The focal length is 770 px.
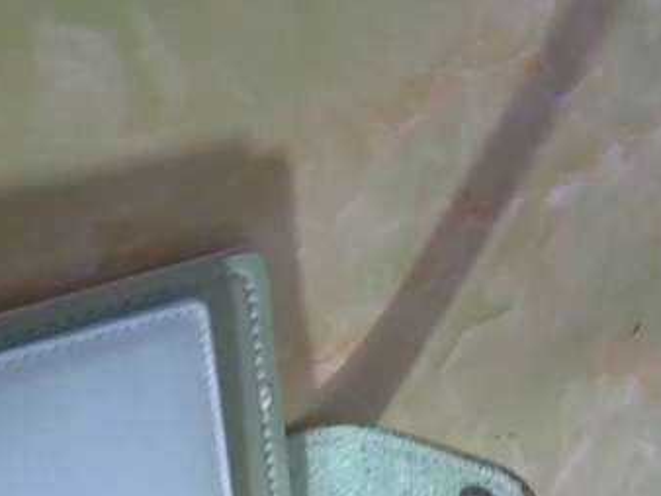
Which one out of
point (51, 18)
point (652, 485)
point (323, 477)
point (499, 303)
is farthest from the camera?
point (652, 485)

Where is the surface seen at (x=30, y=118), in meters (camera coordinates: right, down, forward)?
(-0.042, -0.018, 0.111)

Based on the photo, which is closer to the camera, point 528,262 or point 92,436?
point 92,436

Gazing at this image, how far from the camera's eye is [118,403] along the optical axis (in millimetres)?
118

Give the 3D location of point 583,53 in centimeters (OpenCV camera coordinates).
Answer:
(6.2, -4.7, 18.8)

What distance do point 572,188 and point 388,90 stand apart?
0.07 meters

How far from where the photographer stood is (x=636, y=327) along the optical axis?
0.24m

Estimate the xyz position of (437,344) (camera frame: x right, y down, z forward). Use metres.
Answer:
(0.025, 0.023, 0.177)

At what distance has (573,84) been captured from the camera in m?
0.19

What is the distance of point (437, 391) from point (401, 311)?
0.03m

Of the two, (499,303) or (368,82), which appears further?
(499,303)

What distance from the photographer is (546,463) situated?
22.1 cm

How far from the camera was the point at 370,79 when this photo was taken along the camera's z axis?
148mm

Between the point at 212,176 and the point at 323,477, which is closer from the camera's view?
the point at 212,176

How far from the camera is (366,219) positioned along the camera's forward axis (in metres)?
0.15

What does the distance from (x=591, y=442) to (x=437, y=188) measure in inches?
4.63

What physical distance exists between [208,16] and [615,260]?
0.14 m

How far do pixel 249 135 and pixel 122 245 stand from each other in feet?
0.09

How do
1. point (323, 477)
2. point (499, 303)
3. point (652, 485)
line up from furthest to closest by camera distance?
point (652, 485) > point (499, 303) > point (323, 477)

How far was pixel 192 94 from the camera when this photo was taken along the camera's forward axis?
0.413 ft

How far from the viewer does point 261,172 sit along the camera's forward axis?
13.7 cm

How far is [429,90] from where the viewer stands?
158mm
